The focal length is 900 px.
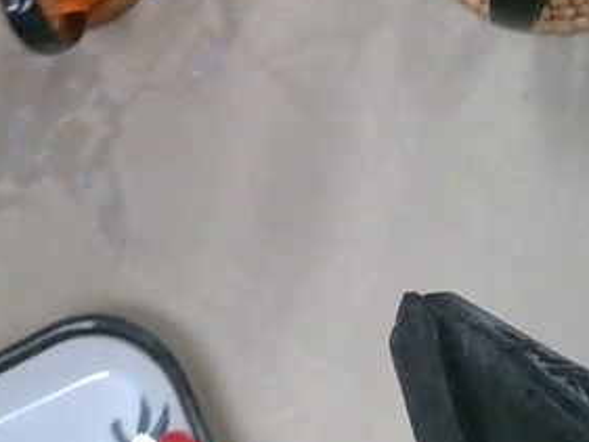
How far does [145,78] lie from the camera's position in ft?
1.269

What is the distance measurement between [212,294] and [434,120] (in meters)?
0.112

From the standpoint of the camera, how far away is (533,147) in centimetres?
35.1

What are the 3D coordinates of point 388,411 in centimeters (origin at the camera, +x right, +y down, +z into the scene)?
(3.4, 7.0, 34.4)

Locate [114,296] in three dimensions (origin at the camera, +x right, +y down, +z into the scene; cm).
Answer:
(-7.6, 3.1, 37.3)

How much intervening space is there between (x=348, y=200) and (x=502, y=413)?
25.1 centimetres

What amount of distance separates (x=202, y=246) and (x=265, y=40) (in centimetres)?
9.1

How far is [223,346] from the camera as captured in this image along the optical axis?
0.360 meters

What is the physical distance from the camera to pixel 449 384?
5.19 inches

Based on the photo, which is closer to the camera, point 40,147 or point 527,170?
point 527,170

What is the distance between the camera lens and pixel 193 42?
1.264 feet

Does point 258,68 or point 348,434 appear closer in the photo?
point 348,434

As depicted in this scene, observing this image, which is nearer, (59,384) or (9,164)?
(59,384)

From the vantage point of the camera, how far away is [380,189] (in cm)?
35.9

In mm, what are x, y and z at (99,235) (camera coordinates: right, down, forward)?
(-84, 6, 378)

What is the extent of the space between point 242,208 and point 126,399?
0.089m

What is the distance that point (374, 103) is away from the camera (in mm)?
366

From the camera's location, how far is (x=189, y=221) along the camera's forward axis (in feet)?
1.220

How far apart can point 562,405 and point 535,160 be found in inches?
10.33

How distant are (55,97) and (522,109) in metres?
0.198

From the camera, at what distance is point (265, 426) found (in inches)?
13.85
